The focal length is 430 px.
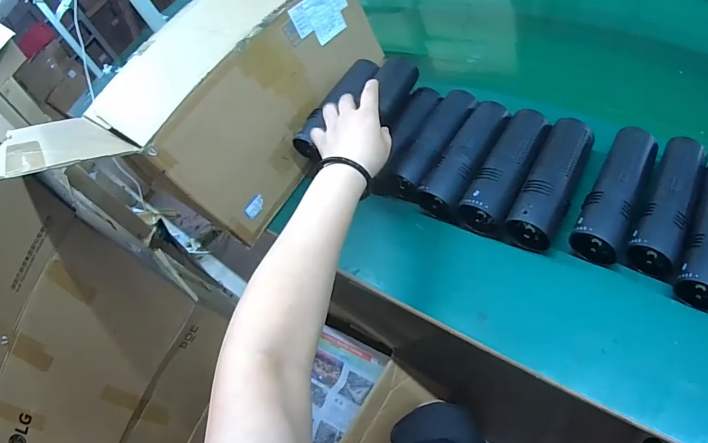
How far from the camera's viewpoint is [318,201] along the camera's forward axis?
39.3 cm

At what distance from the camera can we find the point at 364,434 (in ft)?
2.540

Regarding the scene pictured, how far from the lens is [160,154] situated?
1.624 ft

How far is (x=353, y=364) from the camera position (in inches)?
37.94

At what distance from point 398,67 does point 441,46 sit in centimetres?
156.5

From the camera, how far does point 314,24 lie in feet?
1.902

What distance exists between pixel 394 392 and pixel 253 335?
59.4 centimetres

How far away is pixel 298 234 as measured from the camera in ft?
1.220

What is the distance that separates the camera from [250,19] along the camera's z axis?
1.767 ft

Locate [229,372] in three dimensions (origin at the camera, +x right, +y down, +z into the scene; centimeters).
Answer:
(-9.4, 10.3, 29.0)

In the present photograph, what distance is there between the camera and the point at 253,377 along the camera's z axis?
11.19 inches

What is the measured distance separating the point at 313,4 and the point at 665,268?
0.557 m

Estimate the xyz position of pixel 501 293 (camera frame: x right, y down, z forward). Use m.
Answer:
(0.153, 0.074, 0.427)

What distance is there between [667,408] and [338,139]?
16.65 inches

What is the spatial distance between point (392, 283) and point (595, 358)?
24.3cm

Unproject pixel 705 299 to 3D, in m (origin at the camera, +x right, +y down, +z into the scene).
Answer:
(0.318, 0.061, 0.294)

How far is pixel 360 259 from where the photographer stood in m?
0.537
